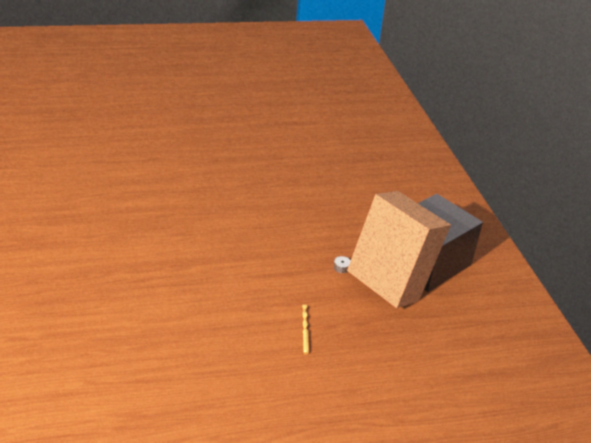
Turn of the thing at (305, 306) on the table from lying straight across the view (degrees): 89
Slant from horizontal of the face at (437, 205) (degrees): 0
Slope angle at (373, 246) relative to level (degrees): 73
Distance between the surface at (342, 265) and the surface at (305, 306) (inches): 3.6
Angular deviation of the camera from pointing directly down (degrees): 53
